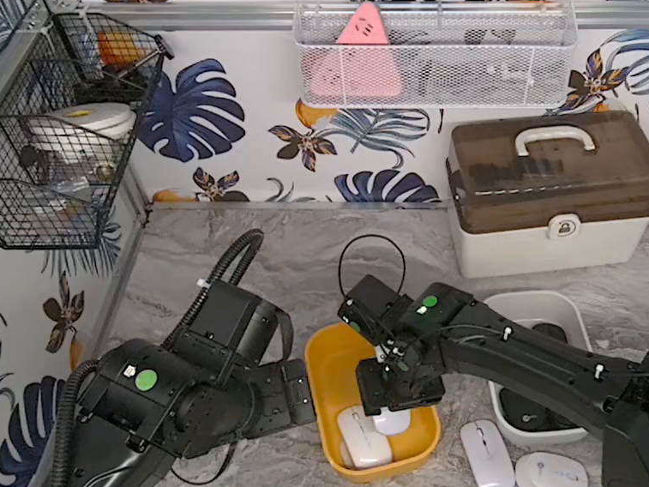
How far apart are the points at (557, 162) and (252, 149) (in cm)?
55.1
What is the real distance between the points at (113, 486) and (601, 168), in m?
0.835
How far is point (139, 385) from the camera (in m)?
0.455
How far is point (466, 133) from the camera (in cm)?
102.7
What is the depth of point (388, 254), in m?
1.169
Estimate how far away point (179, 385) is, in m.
0.453
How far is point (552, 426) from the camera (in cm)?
91.5
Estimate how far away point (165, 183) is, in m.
1.234
